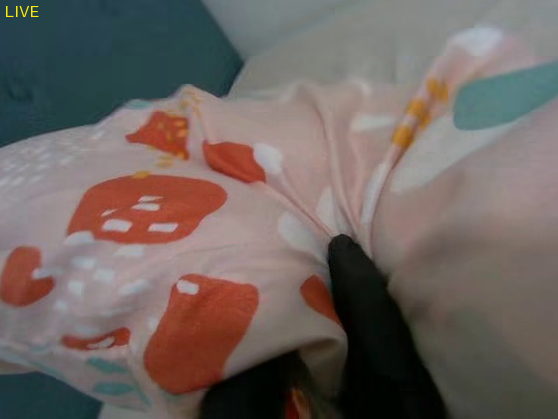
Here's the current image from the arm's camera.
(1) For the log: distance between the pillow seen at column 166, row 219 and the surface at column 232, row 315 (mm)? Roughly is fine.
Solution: approximately 35 millimeters
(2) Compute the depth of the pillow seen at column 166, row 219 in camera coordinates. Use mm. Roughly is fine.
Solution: approximately 88 millimeters
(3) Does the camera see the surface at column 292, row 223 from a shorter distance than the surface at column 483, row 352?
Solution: no
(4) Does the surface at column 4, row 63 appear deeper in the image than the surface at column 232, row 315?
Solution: yes
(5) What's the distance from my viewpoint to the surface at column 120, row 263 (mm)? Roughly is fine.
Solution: approximately 79 millimeters
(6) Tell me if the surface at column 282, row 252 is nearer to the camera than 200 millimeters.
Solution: yes
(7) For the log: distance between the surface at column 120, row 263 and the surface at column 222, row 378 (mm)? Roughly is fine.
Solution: approximately 36 millimeters
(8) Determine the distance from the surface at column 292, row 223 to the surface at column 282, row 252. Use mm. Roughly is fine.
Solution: approximately 15 millimeters
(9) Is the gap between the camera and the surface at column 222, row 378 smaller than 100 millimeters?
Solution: yes
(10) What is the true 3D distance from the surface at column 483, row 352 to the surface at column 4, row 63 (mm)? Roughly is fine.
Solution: approximately 574 millimeters
